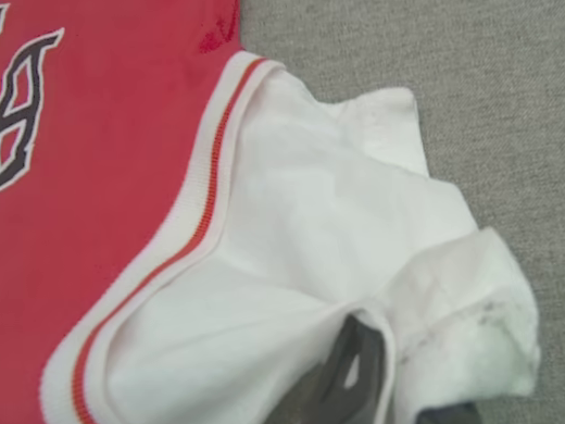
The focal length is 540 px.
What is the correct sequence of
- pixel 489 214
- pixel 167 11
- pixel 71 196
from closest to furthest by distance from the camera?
pixel 489 214
pixel 71 196
pixel 167 11

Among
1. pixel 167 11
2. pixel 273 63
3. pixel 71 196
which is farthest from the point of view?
pixel 167 11

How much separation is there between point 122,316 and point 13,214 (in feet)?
0.27

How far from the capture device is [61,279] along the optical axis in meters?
0.18

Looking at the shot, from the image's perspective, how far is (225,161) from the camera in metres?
0.17

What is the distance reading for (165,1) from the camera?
0.23 metres

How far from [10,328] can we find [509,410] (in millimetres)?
154

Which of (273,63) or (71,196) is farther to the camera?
(71,196)

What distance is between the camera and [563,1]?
0.17 metres

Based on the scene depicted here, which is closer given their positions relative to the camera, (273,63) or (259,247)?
(259,247)

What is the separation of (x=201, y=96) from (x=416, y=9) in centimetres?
7.8

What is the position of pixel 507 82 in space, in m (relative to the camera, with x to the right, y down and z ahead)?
(0.070, -0.041, 0.162)

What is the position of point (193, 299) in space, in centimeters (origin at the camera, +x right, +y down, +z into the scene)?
(-2.3, 2.3, 14.4)

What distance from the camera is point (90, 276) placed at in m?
0.18

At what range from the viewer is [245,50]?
20.3 centimetres

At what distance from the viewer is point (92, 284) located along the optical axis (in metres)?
0.17

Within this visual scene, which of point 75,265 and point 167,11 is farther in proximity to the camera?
point 167,11

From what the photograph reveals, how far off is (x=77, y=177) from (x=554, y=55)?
164 millimetres

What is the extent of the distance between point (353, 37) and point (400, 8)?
0.062 ft

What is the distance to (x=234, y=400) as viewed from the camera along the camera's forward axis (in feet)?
0.42

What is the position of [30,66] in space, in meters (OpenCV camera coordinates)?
(-0.100, -0.058, 0.239)

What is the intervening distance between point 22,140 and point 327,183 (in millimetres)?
134

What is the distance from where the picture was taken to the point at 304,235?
14.1 cm
